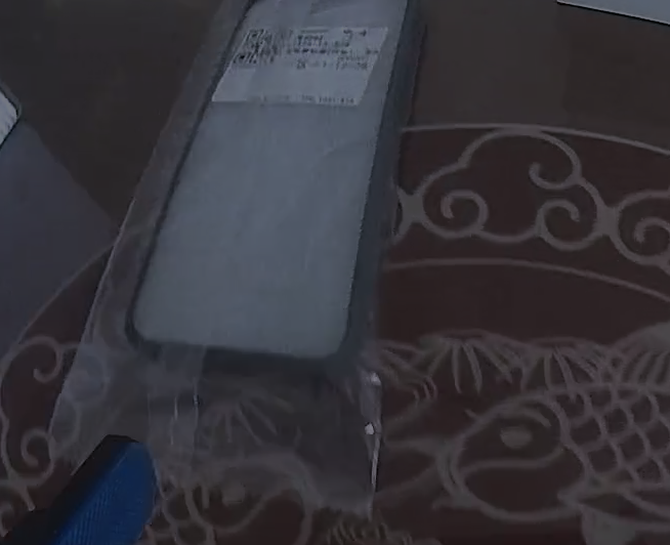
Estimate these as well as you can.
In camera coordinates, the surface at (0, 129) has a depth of 27.4cm.
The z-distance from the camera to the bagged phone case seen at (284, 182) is 21.1cm.
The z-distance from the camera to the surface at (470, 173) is 20.1cm.
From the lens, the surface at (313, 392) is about 18.0cm away.
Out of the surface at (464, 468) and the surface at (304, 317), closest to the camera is the surface at (464, 468).
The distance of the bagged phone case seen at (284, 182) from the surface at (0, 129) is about 16.6cm.
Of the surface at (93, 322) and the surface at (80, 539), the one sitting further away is the surface at (93, 322).
